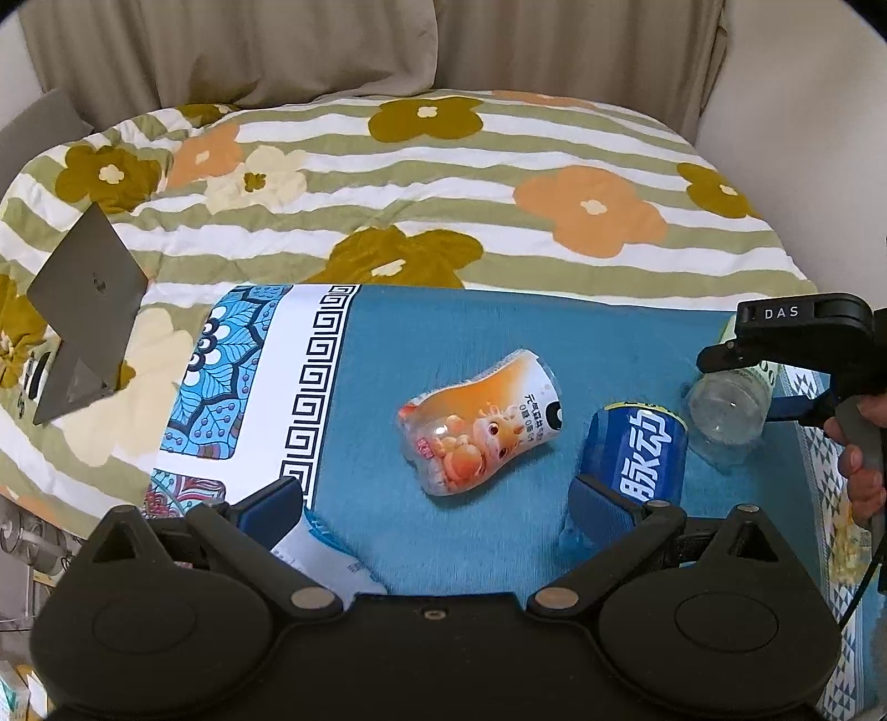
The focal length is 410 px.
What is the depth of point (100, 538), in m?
0.067
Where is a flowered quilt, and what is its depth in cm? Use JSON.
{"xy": [444, 183], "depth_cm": 69.6}
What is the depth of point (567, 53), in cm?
90.0
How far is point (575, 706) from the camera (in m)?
0.038
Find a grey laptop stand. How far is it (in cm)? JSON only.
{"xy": [83, 311], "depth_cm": 43.1}
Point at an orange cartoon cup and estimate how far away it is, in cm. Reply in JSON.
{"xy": [483, 422], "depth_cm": 20.9}
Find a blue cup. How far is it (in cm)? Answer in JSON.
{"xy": [643, 450], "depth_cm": 19.3}
